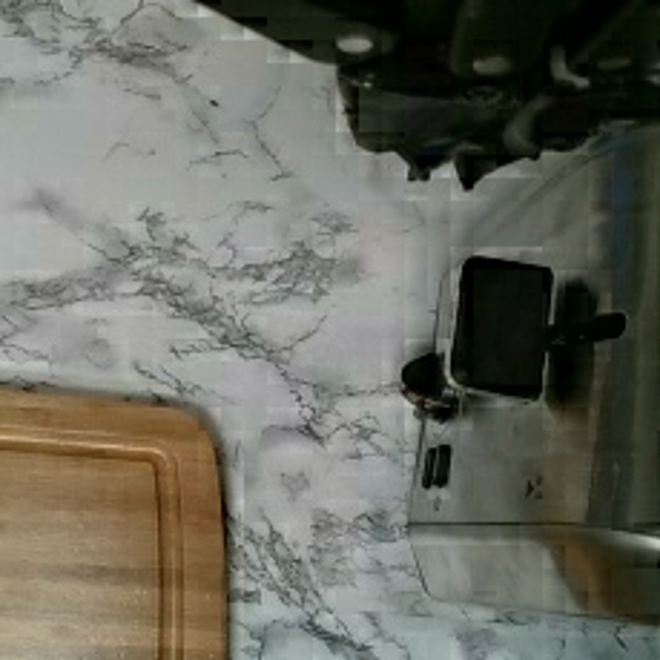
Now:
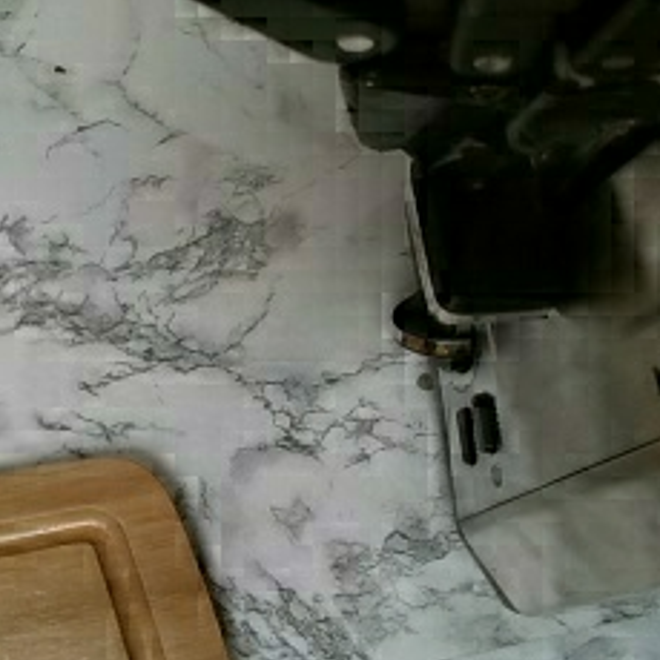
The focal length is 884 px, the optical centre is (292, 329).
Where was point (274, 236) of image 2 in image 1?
[338, 273]
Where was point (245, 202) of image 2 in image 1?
[324, 241]
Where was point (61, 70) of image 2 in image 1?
[214, 103]
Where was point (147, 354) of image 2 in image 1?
[223, 338]
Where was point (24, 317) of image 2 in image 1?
[143, 287]
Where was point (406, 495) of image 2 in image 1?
[380, 491]
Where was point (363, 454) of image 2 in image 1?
[357, 453]
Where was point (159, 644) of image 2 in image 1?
[181, 546]
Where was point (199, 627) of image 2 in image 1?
[210, 541]
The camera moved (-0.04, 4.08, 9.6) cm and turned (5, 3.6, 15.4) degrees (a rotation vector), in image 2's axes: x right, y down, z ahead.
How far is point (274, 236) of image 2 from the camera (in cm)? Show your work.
Same point in image 1: (338, 273)
Lens distortion: small
Corrected for the turn = (338, 273) rotated by (-5, -3.6, -15.4) degrees = (277, 347)
Disparity in y = 347 - 236 = 111 px
Pixels from centre = 347 - 329 = 18 px
Depth = (focal length × move down - pixels from centre × move ahead) / disparity = (884 × 4.08 - 18 × 9.6) / 111 = (3606.72 - 172.8) / 111 = 3433.92 / 111 = 30.9 cm
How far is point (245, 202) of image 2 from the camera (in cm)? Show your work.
Same point in image 1: (324, 241)
Lens distortion: small
Corrected for the turn = (324, 241) rotated by (-5, -3.6, -15.4) degrees = (255, 320)
Disparity in y = 320 - 202 = 118 px
Pixels from centre = 320 - 329 = -9 px
Depth = (focal length × move down - pixels from centre × move ahead) / disparity = (884 × 4.08 - (-9) × 9.6) / 118 = (3606.72 - (-86.4)) / 118 = 3693.12 / 118 = 31.3 cm
